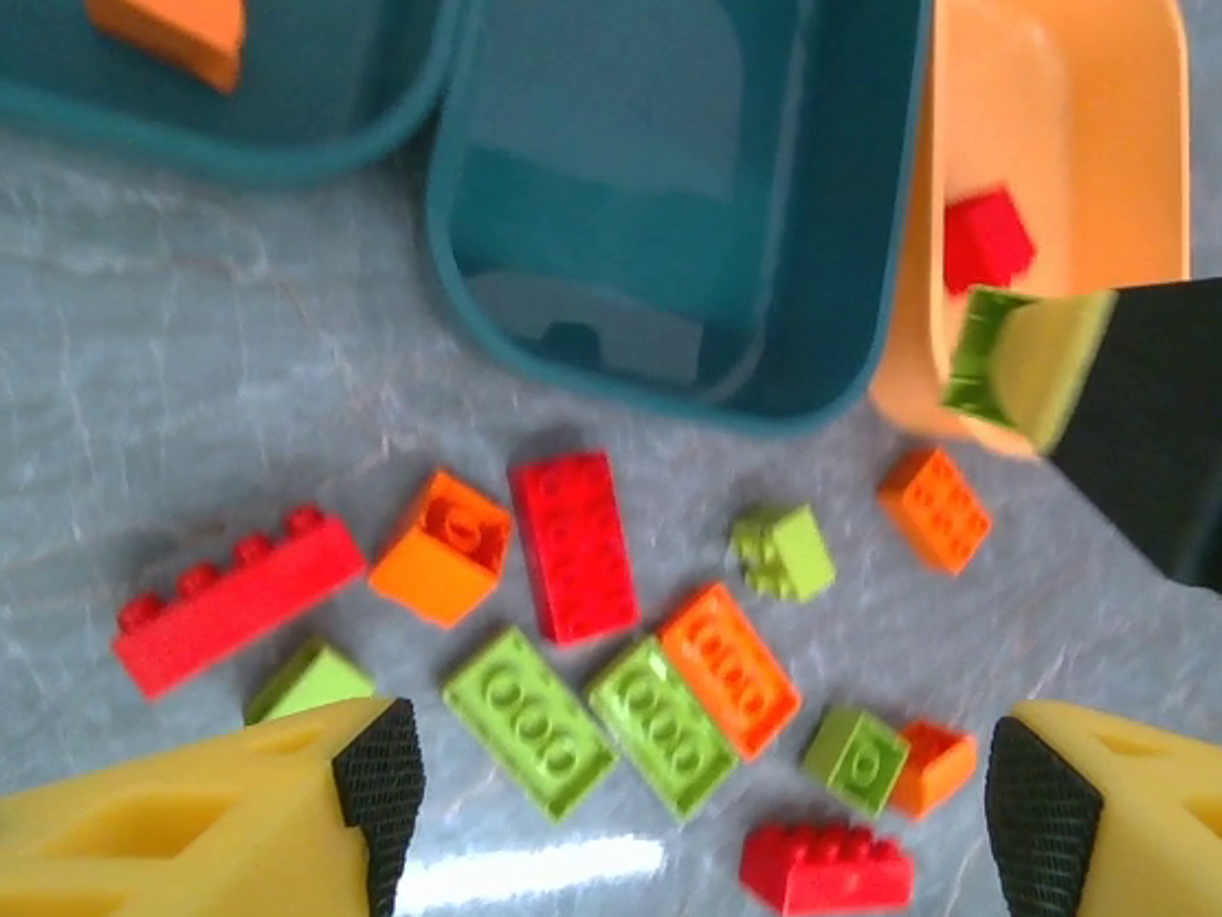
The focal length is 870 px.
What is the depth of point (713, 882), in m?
0.339
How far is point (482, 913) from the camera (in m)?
0.294
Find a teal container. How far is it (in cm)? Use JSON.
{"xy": [667, 203], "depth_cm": 34.1}
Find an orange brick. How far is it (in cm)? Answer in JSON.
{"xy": [442, 561], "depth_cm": 26.6}
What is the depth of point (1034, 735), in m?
0.082
